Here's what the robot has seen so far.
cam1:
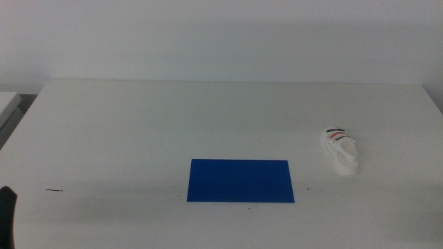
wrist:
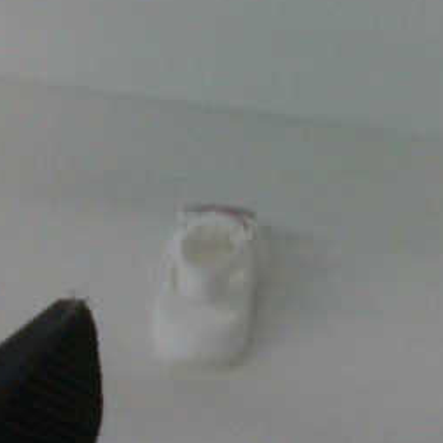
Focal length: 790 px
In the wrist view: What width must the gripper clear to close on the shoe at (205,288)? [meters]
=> 0.046 metres.
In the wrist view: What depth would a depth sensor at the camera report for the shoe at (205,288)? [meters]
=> 0.373 metres.
